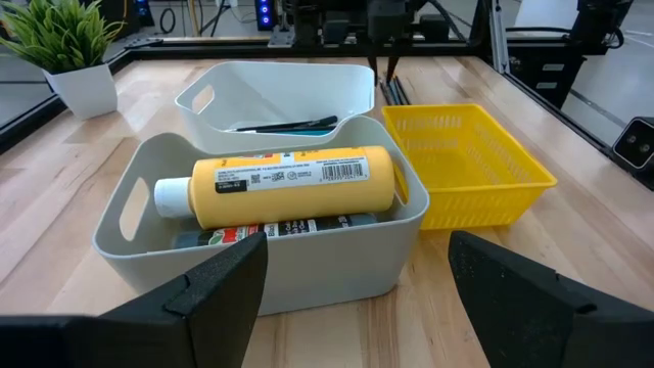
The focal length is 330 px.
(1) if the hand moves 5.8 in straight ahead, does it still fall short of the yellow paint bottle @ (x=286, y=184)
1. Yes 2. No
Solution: 2.
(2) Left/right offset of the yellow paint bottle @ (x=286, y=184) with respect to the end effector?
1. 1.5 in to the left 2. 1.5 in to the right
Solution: 1.
